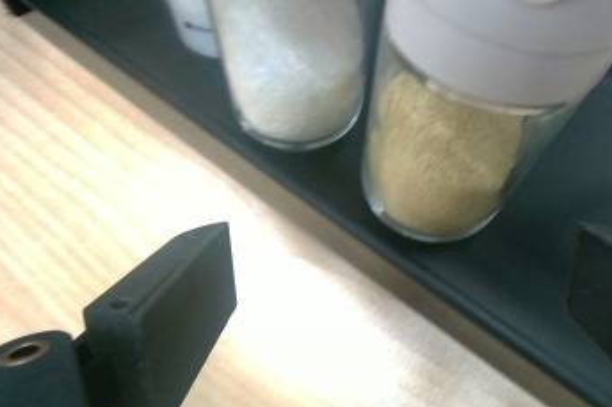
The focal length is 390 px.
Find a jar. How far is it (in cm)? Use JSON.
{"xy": [292, 39], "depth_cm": 11.8}
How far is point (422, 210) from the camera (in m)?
0.13
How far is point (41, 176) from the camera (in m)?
0.16
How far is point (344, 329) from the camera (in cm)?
13.8
